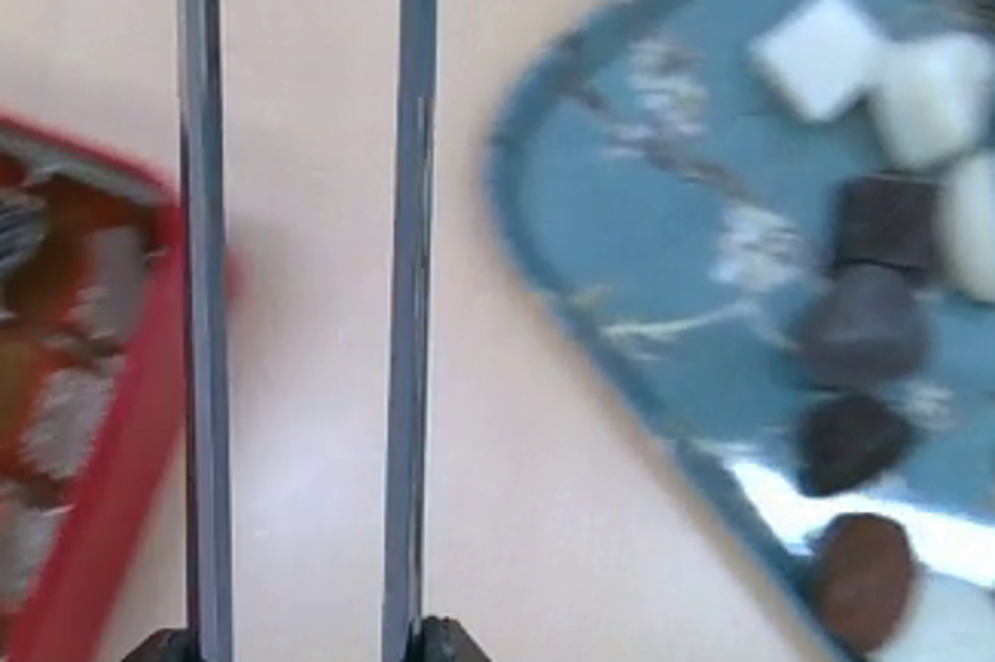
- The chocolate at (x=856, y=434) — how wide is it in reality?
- 1.0 inches
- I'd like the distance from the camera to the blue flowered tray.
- 13.2 inches
